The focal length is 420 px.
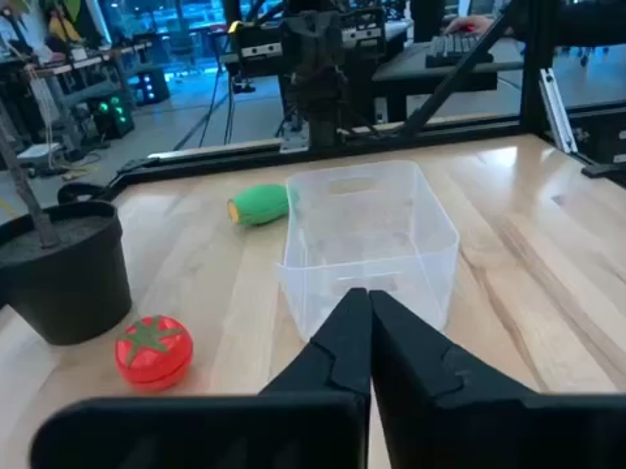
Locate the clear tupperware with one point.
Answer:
(369, 241)

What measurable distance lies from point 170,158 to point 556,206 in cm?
66.1

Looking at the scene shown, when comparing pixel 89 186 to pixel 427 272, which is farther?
pixel 89 186

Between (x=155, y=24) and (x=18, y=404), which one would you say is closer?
(x=18, y=404)

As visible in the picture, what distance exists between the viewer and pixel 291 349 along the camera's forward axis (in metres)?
0.34

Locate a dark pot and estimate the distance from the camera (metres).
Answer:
(50, 272), 0.341 metres

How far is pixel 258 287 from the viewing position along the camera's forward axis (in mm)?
431

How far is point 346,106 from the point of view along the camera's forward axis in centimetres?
71.7

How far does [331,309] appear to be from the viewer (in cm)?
30.6

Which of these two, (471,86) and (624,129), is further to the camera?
(471,86)

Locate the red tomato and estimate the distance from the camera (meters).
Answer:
(153, 352), 0.308 meters

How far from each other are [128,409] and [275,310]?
36.1 cm

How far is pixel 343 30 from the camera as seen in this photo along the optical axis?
517mm

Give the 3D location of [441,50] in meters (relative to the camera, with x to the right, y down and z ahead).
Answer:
(0.330, -0.473, 1.068)

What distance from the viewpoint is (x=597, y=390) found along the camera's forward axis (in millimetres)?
266

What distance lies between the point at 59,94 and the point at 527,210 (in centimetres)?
449.4

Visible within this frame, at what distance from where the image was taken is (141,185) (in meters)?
0.76

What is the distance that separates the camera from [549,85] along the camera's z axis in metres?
0.67

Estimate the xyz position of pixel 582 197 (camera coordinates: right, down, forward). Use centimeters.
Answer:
(32.7, -4.5, 49.4)

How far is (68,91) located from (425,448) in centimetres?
504.2
